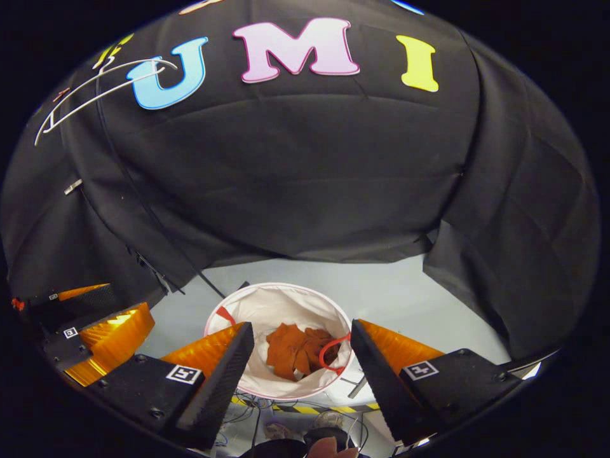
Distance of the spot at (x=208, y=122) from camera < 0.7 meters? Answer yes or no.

Yes

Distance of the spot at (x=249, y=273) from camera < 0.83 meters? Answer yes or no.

No

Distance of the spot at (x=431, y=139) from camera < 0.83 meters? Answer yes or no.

Yes

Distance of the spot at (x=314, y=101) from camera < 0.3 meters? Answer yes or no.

No

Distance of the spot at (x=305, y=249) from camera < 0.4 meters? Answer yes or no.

No

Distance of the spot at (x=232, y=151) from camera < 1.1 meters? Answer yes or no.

Yes

